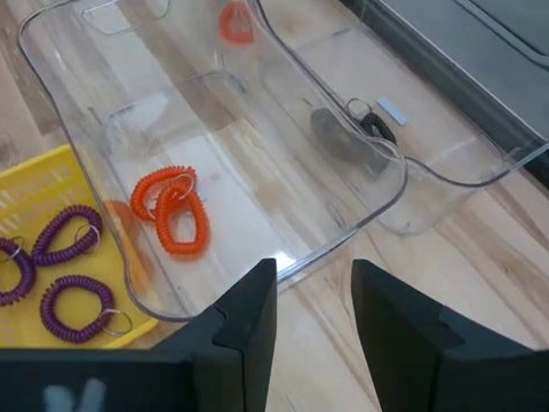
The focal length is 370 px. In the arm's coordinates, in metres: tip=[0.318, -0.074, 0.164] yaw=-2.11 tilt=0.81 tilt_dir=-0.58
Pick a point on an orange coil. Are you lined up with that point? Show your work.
Orange coil: pixel (177, 196)
Where the gripper would land, going straight down: (285, 342)
Error right in the image ≈ -0.090 m
Error up in the image ≈ 0.114 m
Image right, in the arm's axes = (cos(yaw), sin(yaw)) = (cos(-2.11), sin(-2.11)) = (-0.513, -0.858)
Image up, in the arm's axes = (-sin(yaw), cos(yaw)) = (0.858, -0.513)
Move = error right × image right + error up × image up = -0.090 × (-0.513, -0.858) + 0.114 × (0.858, -0.513) = (0.144, 0.019) m
Target = tip + move = (0.318, -0.074) + (0.144, 0.019) = (0.462, -0.055) m
Length of the move = √(0.144² + 0.019²) = 0.145 m
Lined up (within 0.02 m)? 0.145 ≥ 0.02, so no
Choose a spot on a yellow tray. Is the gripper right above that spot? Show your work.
Yellow tray: pixel (5, 207)
Where the gripper would land, going straight down: (285, 342)
Error right in the image ≈ -0.210 m
Error up in the image ≈ 0.089 m
Image right, in the arm's axes = (cos(yaw), sin(yaw)) = (cos(-2.11), sin(-2.11)) = (-0.513, -0.858)
Image up, in the arm's axes = (-sin(yaw), cos(yaw)) = (0.858, -0.513)
Move = error right × image right + error up × image up = -0.210 × (-0.513, -0.858) + 0.089 × (0.858, -0.513) = (0.184, 0.135) m
Target = tip + move = (0.318, -0.074) + (0.184, 0.135) = (0.502, 0.061) m
Length of the move = √(0.184² + 0.135²) = 0.228 m
Lined up (within 0.02 m)? 0.228 ≥ 0.02, so no
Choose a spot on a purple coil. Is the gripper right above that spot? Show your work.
Purple coil: pixel (45, 258)
Where the gripper would land, going straight down: (285, 342)
Error right in the image ≈ -0.184 m
Error up in the image ≈ 0.058 m
Image right, in the arm's axes = (cos(yaw), sin(yaw)) = (cos(-2.11), sin(-2.11)) = (-0.513, -0.858)
Image up, in the arm's axes = (-sin(yaw), cos(yaw)) = (0.858, -0.513)
Move = error right × image right + error up × image up = -0.184 × (-0.513, -0.858) + 0.058 × (0.858, -0.513) = (0.144, 0.128) m
Target = tip + move = (0.318, -0.074) + (0.144, 0.128) = (0.462, 0.054) m
Length of the move = √(0.144² + 0.128²) = 0.193 m
Lined up (within 0.02 m)? 0.193 ≥ 0.02, so no
